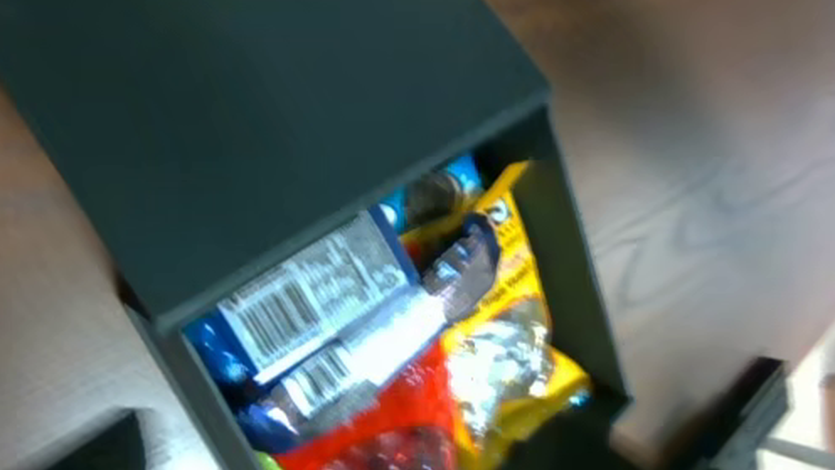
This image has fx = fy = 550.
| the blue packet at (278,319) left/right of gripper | Left |
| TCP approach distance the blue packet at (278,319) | 0.100 m |
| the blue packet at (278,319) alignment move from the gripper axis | 0.024 m to the left, then 0.042 m down |
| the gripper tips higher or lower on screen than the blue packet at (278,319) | Lower |
